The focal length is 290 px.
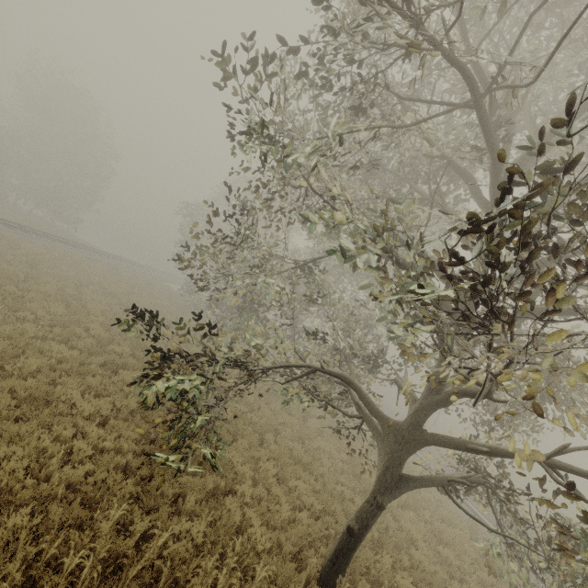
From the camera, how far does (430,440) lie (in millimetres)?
5672

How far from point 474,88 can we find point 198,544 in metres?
8.93

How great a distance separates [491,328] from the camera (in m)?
2.91

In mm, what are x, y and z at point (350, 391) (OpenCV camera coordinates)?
(1545, 2676, 8039)

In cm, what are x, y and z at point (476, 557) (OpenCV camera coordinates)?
(619, 894, 998)

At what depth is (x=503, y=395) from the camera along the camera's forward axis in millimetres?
9422

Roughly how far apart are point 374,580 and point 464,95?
11.9m

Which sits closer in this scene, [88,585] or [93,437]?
[88,585]

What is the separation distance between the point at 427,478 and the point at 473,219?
6.34 meters

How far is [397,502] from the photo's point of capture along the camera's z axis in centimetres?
1138

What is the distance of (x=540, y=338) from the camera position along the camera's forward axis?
7379 mm

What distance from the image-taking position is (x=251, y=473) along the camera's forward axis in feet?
25.7

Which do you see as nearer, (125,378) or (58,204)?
(125,378)

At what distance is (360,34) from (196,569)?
8.16 meters

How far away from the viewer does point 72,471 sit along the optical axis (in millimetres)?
5359

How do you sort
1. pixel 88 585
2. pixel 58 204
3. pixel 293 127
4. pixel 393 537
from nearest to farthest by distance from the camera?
pixel 293 127 → pixel 88 585 → pixel 393 537 → pixel 58 204

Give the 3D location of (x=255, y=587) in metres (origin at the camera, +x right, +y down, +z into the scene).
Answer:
(-0.67, 5.12, 5.13)

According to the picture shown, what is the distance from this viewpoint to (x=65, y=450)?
5.84 metres

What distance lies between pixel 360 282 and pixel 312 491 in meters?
10.9

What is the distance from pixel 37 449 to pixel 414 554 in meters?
9.34

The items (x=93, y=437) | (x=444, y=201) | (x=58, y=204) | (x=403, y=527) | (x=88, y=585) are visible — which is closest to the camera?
(x=88, y=585)

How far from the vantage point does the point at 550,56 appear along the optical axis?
318cm

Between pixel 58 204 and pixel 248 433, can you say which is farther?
pixel 58 204
